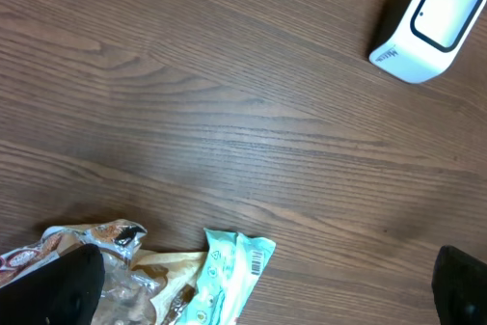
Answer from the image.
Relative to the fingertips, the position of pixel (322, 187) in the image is higher.
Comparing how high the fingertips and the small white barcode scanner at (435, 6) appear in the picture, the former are lower.
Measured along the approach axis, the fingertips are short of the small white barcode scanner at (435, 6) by 332 mm.
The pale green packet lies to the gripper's left.
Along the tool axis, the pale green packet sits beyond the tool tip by 171 mm.
